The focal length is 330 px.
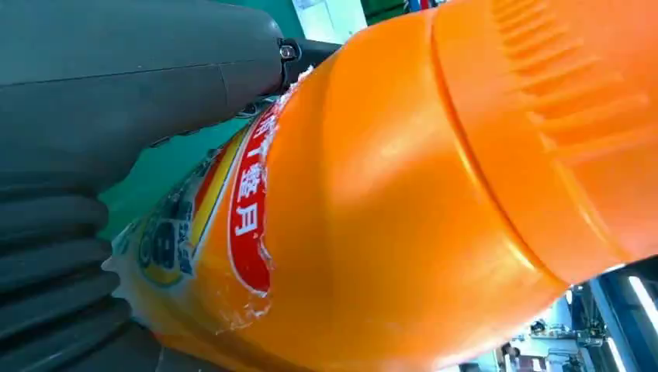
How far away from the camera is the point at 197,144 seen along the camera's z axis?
430 millimetres
